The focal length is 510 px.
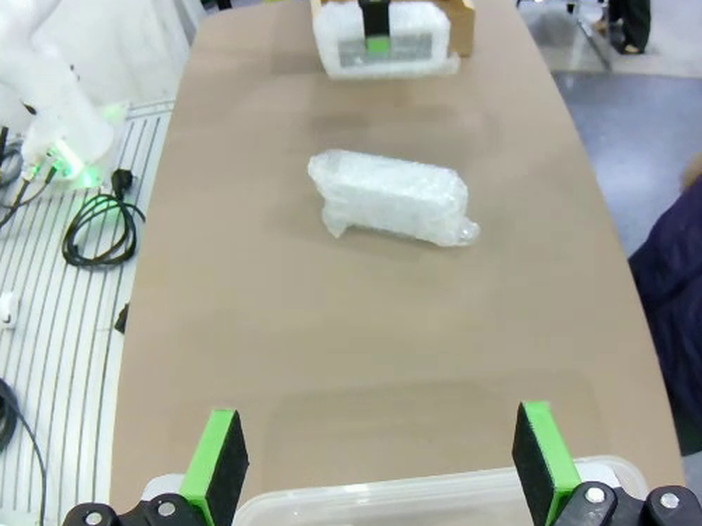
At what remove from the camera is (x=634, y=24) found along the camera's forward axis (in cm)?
202.2

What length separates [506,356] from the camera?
50.4 cm

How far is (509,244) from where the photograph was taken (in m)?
0.574

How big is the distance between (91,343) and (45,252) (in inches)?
9.23

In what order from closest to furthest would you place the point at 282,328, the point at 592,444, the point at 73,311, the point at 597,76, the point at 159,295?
the point at 592,444, the point at 282,328, the point at 159,295, the point at 73,311, the point at 597,76

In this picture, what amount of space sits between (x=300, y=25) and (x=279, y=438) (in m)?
0.709

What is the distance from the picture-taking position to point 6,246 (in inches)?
32.89

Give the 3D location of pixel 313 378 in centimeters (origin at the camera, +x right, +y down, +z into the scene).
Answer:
(-3.9, 11.8, 51.4)

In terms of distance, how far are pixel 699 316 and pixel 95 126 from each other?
3.428 feet

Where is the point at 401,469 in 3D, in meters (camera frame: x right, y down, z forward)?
(0.047, 0.195, 0.455)

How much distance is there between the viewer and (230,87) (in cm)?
77.7

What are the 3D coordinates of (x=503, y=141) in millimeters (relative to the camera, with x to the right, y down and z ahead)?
(205, -165, 658)

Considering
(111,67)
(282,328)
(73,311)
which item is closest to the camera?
(282,328)

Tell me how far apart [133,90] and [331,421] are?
200.5cm

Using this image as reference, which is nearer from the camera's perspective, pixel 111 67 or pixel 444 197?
pixel 444 197

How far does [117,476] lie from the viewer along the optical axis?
0.473 m

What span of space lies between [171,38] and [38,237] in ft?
4.583

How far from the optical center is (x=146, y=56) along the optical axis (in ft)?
6.167

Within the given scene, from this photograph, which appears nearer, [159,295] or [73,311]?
[159,295]

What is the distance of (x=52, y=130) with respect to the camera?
809 millimetres

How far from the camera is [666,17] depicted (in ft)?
7.660

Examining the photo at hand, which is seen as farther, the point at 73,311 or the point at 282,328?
the point at 73,311

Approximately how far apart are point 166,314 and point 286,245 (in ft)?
0.540
